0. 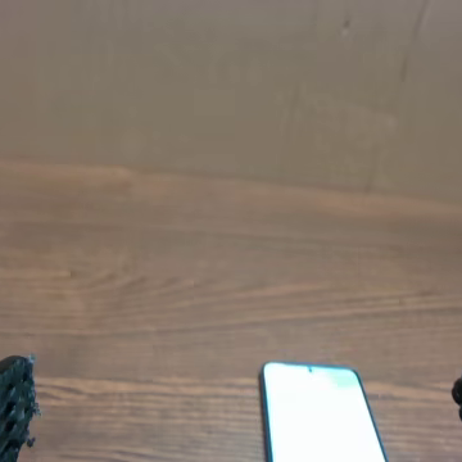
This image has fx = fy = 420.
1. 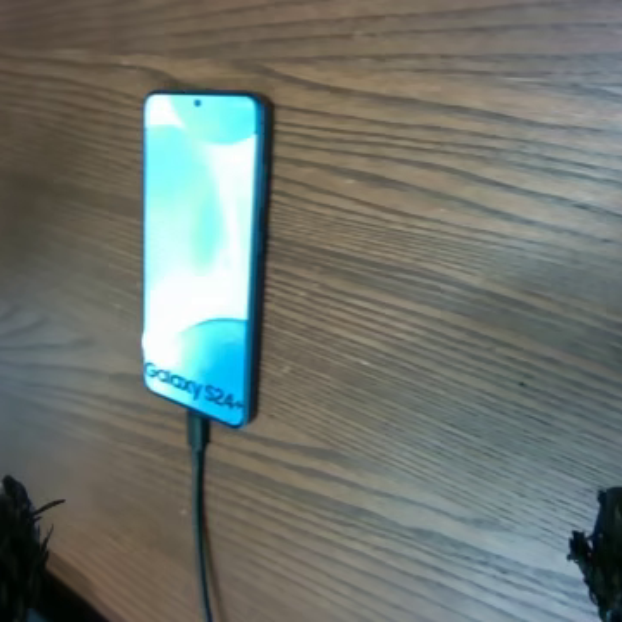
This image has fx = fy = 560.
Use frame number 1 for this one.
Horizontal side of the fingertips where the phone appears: left
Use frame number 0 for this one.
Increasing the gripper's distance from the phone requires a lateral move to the left.
